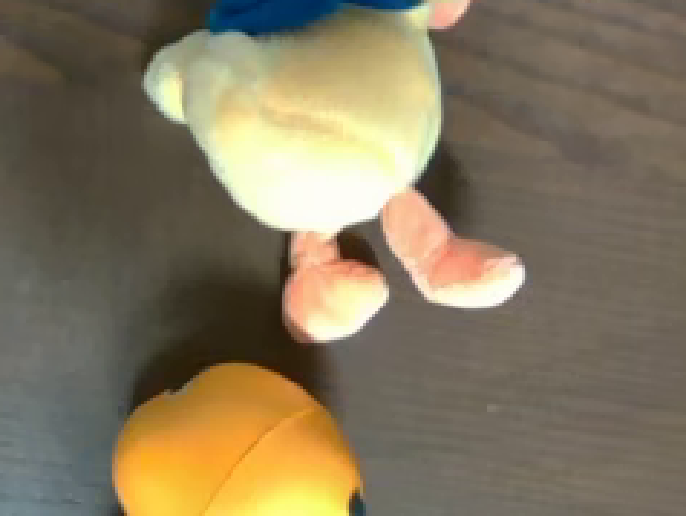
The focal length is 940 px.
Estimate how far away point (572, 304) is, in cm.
30.3
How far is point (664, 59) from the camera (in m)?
0.308
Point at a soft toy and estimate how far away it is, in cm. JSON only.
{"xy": [304, 79], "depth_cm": 23.1}
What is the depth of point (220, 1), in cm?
25.4
